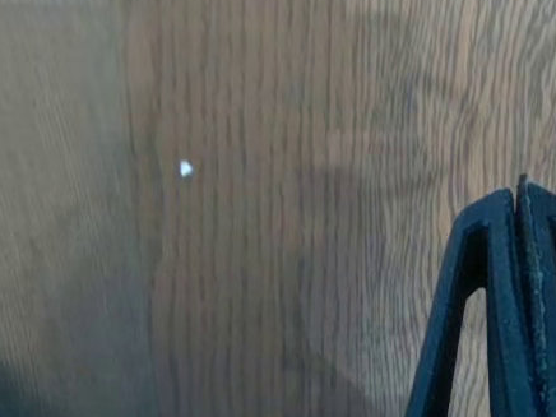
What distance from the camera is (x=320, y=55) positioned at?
0.432 m

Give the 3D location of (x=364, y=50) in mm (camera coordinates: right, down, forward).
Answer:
(45, -82, 426)

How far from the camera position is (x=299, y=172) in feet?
1.500

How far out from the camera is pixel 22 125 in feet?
1.575

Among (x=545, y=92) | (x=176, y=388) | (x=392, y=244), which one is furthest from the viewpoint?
(x=176, y=388)

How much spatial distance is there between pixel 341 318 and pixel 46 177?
0.596 feet

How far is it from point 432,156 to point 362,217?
5.3 cm

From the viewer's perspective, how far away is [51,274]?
51.2 cm

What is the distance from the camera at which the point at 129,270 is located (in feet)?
1.640

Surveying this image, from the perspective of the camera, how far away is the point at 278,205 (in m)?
0.467

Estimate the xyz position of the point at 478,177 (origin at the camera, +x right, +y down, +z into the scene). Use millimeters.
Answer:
(109, -17, 437)

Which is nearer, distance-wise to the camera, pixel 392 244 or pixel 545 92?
pixel 545 92

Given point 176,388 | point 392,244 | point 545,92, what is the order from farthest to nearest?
point 176,388
point 392,244
point 545,92

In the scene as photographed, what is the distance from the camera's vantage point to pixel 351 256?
0.468 m

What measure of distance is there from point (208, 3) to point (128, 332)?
0.668ft

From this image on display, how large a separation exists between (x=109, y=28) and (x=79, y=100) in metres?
0.043

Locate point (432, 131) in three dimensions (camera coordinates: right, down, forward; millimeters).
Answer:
(82, -42, 433)

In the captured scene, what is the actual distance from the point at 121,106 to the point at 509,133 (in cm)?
20.7

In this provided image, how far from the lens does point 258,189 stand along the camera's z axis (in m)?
0.465

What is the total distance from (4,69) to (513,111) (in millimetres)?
269

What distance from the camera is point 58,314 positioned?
1.707 feet

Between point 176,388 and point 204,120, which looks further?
point 176,388
